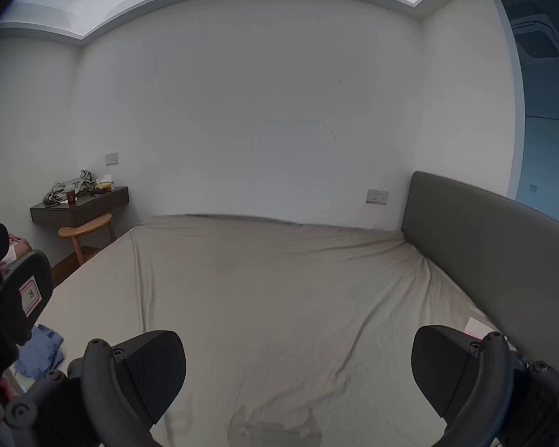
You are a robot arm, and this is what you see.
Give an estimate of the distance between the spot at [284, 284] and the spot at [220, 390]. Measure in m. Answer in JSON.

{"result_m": 0.484}

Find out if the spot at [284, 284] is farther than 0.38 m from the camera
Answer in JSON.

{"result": true}

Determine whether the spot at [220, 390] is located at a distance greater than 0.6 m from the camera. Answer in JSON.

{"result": false}

